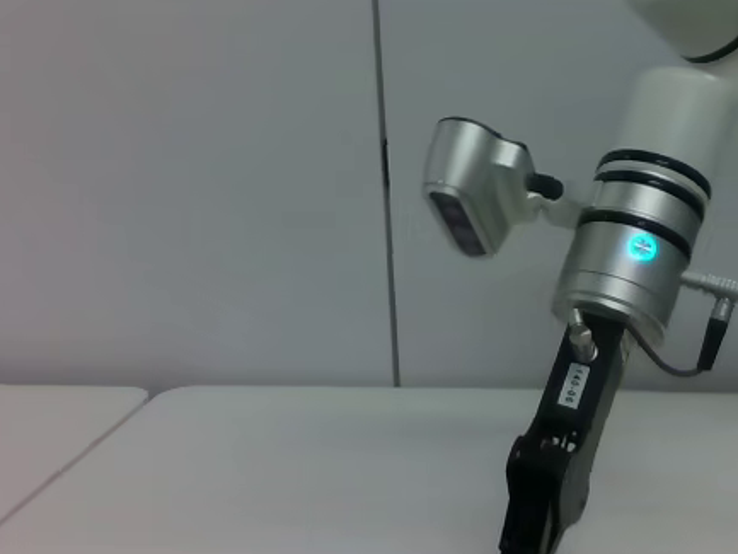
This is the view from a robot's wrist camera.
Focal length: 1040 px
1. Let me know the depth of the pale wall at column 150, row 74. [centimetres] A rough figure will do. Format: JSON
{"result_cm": 85}
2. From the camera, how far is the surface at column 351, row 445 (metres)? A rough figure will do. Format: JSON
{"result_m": 0.74}
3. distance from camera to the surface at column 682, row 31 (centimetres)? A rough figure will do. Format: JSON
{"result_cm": 53}
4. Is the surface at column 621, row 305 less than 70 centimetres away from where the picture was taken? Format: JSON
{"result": true}
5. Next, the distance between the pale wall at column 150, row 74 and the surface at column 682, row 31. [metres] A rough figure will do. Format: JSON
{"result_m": 0.47}
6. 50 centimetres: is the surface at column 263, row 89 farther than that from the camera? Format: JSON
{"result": true}
